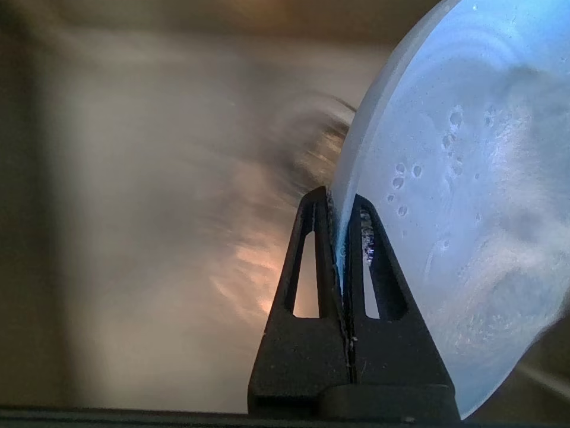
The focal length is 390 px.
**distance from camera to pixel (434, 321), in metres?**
0.186

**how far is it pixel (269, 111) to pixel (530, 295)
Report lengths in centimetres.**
26.5

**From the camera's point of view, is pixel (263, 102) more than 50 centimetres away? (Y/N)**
N

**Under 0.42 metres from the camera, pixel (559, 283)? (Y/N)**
Y

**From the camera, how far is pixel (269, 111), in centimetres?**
37.4

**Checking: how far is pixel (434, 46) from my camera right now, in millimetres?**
145

